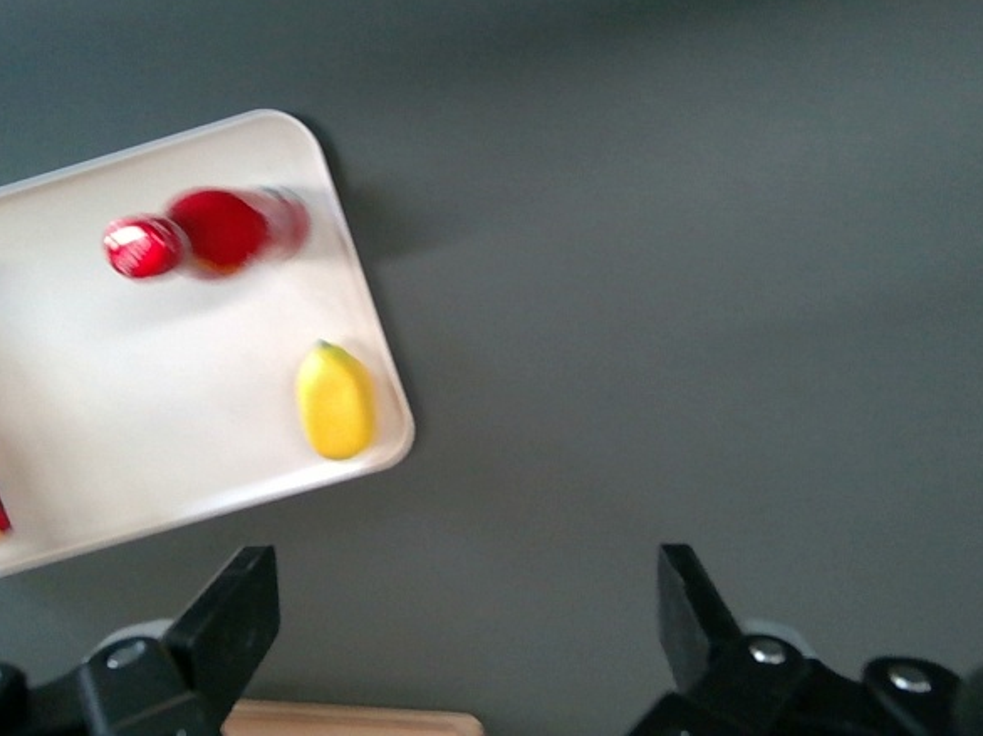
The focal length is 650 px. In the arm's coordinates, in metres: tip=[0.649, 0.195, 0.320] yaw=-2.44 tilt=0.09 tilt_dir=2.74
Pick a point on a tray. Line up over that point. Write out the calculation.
Tray: at (108, 401)
Where the gripper would land: (471, 317)
Error right in the image ≈ -0.269 m
Error up in the image ≈ -0.054 m
Image right, in the arm's axes = (cos(yaw), sin(yaw)) = (cos(-2.44), sin(-2.44)) = (-0.764, -0.645)
Image up, in the arm's axes = (-sin(yaw), cos(yaw)) = (0.645, -0.764)
Move = error right · image right + error up · image up = -0.269 · (-0.764, -0.645) + (-0.054) · (0.645, -0.764) = (0.171, 0.215) m
Goal = tip + move = (0.649, 0.195) + (0.171, 0.215) = (0.820, 0.410) m
Distance to move = √(0.171² + 0.215²) = 0.275 m
Lined up already (within 0.02 m)? 0.275 ≥ 0.02, so no
